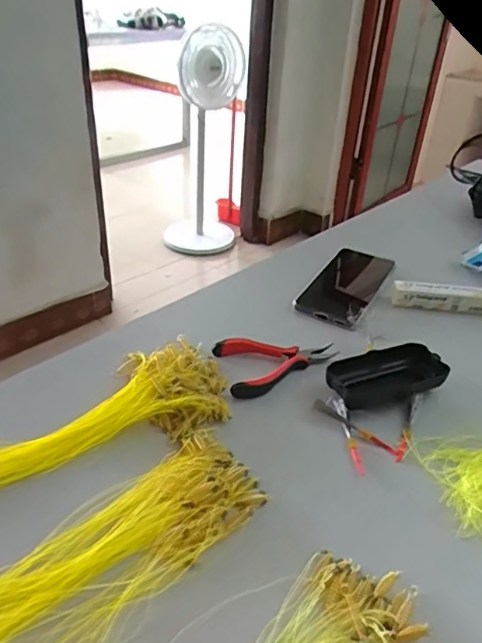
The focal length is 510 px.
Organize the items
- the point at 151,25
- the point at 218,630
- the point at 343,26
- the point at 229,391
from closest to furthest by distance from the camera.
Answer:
the point at 218,630 → the point at 229,391 → the point at 343,26 → the point at 151,25

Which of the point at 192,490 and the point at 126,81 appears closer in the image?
the point at 192,490

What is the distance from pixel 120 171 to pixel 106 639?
2.284 m

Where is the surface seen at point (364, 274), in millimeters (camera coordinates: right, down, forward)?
(157, -60, 651)

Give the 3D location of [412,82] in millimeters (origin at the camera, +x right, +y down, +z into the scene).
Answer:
(709, -989, 2115)

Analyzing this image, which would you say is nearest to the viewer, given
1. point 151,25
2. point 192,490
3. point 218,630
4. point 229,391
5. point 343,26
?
point 218,630

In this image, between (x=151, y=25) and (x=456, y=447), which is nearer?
(x=456, y=447)

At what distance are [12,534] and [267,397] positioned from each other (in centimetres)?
22.4

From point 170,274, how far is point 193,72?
70.3cm

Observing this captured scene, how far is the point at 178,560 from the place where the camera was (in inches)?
12.69

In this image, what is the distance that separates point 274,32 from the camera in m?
1.686

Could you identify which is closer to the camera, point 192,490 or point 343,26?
point 192,490

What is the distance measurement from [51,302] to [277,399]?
1.218 meters

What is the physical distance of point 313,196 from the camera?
2.079 meters

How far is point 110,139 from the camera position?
7.416 feet

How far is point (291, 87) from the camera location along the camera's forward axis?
1803 millimetres

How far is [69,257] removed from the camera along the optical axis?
4.494 ft

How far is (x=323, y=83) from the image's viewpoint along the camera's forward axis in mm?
1836

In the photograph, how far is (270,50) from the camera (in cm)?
171.9

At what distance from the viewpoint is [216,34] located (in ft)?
5.359

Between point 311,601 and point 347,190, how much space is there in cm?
194.8

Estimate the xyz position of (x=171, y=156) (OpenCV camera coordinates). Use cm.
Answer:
(-34.7, -82.0, 254.8)

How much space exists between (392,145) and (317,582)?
2.263m
